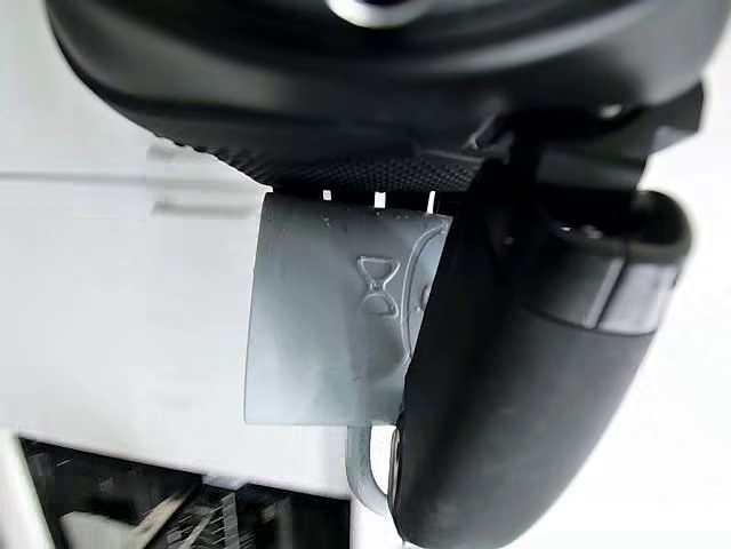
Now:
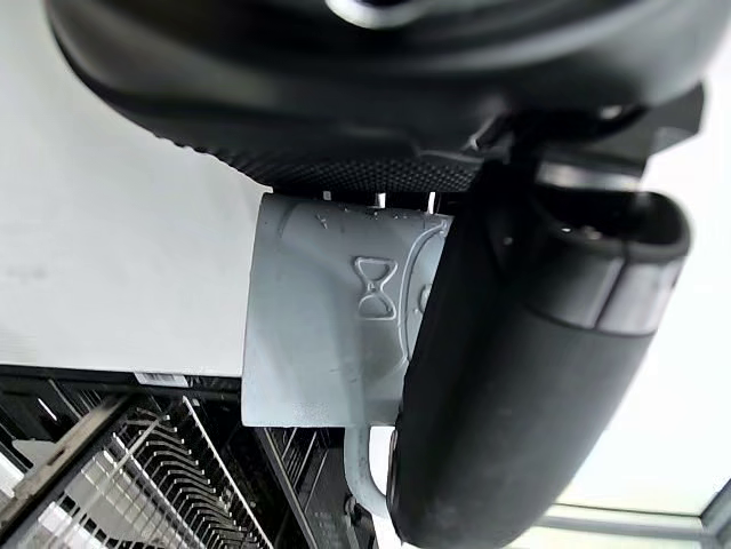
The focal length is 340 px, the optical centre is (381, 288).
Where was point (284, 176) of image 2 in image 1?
on the gripper
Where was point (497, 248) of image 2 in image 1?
on the gripper
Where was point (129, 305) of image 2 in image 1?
[224, 433]
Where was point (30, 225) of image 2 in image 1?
[186, 381]
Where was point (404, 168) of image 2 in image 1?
on the gripper
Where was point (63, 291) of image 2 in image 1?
[184, 417]
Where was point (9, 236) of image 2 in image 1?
[167, 383]
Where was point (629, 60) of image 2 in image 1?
on the gripper
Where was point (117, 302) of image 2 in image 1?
[217, 430]
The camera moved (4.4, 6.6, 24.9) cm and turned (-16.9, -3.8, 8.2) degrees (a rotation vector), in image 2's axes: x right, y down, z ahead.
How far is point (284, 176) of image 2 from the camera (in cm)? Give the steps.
Same point in image 1: it moves with the camera, so can't triangulate
Depth by eye ≈ 8.4 cm
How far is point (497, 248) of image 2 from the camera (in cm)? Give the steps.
Same point in image 1: it moves with the camera, so can't triangulate
Depth by eye ≈ 4.8 cm
